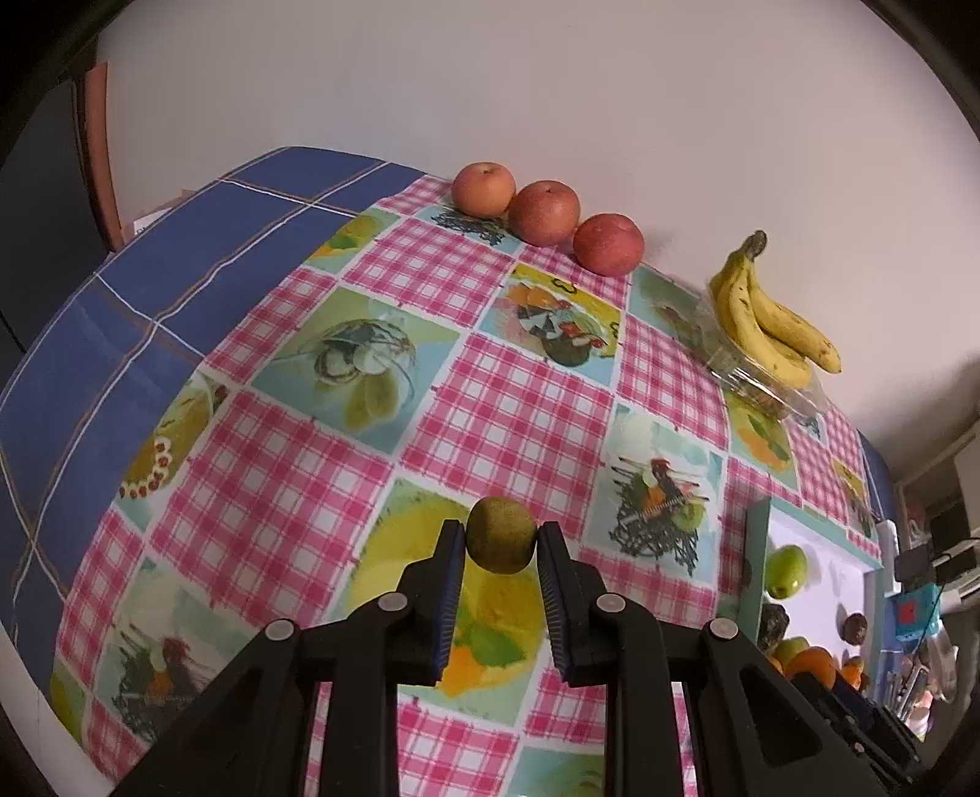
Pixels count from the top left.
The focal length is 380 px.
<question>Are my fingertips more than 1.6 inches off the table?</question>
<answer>yes</answer>
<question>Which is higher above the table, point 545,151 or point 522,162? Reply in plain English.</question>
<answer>Point 545,151 is higher.</answer>
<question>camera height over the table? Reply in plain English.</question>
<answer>The camera is at 8.2 inches.</answer>
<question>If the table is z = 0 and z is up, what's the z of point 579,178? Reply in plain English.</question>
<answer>It's 2.5 inches up.</answer>
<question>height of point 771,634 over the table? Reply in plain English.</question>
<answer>It's 1.2 inches up.</answer>
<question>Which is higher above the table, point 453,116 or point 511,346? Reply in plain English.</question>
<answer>It's point 453,116.</answer>
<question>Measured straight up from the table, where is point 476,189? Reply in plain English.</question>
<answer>Its height is 1.4 inches.</answer>
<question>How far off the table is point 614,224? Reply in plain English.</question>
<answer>Its height is 2.2 inches.</answer>
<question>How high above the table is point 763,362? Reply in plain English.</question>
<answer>It's 2.2 inches up.</answer>
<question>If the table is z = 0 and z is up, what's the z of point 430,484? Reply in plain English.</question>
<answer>It's 0.0 inches up.</answer>
